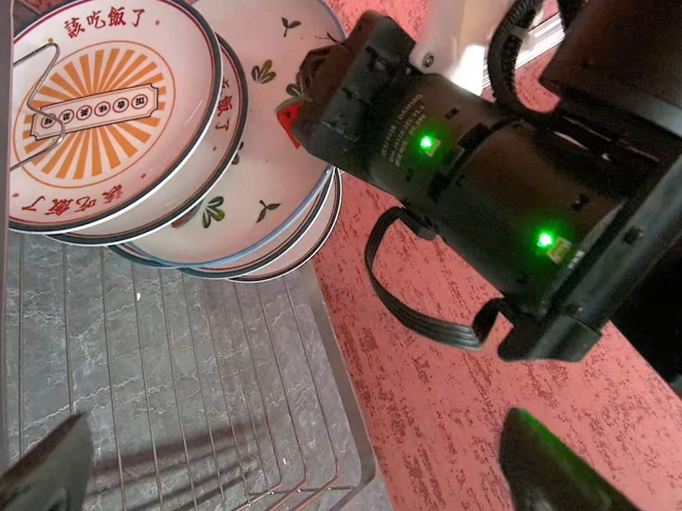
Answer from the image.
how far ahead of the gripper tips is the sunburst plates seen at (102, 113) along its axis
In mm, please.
That'd be 204 millimeters.
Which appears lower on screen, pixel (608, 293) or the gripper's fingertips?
In the image, the gripper's fingertips appear lower than pixel (608, 293).
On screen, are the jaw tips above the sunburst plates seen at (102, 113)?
No.
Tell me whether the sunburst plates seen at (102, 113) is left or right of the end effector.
For the sunburst plates seen at (102, 113), it's left.
